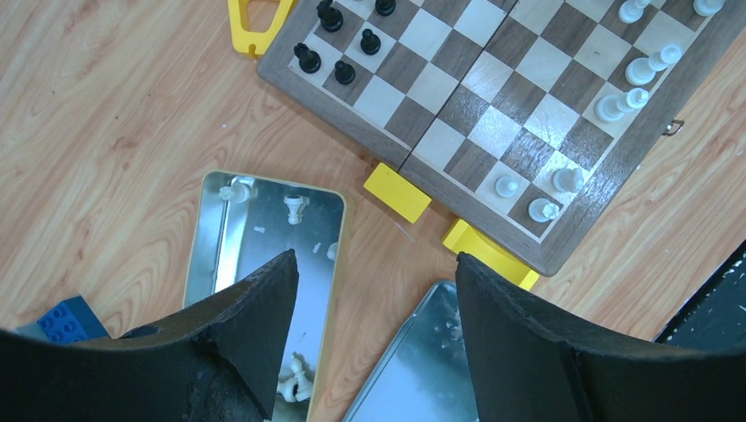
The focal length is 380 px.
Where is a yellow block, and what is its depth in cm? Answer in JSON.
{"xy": [387, 185], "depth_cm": 29.9}
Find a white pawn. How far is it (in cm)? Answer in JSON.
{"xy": [640, 70], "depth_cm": 26.7}
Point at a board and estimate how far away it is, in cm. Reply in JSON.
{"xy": [467, 103], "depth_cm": 28.9}
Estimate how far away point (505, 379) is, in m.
0.091
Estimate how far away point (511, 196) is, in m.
0.289
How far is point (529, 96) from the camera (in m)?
0.285
